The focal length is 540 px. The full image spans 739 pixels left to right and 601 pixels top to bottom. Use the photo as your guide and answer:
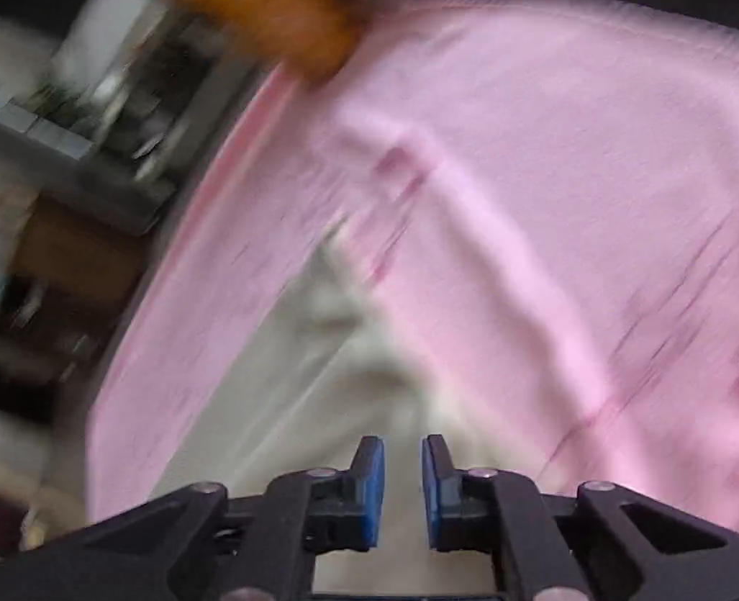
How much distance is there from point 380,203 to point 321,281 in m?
0.060

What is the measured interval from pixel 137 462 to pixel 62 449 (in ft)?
9.493

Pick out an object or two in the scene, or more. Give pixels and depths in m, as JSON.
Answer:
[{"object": "pink blanket", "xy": [648, 199], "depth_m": 0.182}]

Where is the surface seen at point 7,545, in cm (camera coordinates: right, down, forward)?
(-57.3, 36.8, 63.1)

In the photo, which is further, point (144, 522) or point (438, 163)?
point (438, 163)

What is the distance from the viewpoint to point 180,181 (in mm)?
2383

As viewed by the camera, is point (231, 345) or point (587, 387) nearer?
point (587, 387)

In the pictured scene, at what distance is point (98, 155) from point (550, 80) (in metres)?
2.318

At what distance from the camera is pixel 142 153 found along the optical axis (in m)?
2.243

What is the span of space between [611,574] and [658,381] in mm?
106

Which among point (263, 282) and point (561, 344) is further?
point (263, 282)

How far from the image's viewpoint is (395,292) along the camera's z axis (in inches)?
10.93

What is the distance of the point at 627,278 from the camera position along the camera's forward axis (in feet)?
0.585

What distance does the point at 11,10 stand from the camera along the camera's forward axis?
1.686 meters

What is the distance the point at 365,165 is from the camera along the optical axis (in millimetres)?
348

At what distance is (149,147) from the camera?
2236 mm

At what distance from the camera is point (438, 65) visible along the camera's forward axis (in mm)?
330

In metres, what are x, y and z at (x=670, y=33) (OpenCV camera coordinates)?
(0.135, -0.125, 0.196)
